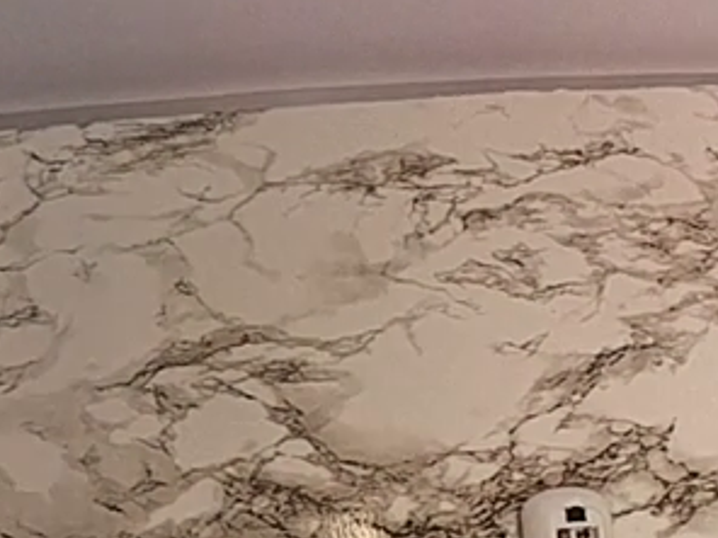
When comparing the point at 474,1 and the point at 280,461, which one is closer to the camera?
the point at 280,461

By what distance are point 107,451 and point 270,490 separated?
85 mm

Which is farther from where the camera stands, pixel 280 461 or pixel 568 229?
pixel 568 229

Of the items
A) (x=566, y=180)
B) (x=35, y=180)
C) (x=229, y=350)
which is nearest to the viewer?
(x=229, y=350)

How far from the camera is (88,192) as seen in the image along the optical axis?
50.1cm

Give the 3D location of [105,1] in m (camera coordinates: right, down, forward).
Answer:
(-0.167, -0.179, 0.506)

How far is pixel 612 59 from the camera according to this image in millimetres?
631

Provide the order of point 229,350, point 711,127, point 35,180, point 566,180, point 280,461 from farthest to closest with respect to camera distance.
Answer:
point 711,127
point 566,180
point 35,180
point 229,350
point 280,461

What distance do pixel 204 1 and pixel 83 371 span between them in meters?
0.263

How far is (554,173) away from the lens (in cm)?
54.8

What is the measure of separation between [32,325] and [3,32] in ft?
0.709

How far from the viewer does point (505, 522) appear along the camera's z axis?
395 mm

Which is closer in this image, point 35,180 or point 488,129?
point 35,180

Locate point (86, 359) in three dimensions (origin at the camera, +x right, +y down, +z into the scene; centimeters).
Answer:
(-14.7, 5.1, 42.7)

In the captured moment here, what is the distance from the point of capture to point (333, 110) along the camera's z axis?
56.9cm

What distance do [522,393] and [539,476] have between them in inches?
1.93

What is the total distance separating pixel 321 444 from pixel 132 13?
1.026ft

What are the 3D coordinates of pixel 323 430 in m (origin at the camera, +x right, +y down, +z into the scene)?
(-0.017, 0.083, 0.417)

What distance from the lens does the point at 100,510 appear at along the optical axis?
0.376m

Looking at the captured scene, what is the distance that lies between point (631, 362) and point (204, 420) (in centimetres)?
24.3

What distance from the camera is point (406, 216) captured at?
512 mm

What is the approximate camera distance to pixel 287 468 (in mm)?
402

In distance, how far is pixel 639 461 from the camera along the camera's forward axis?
42.1cm
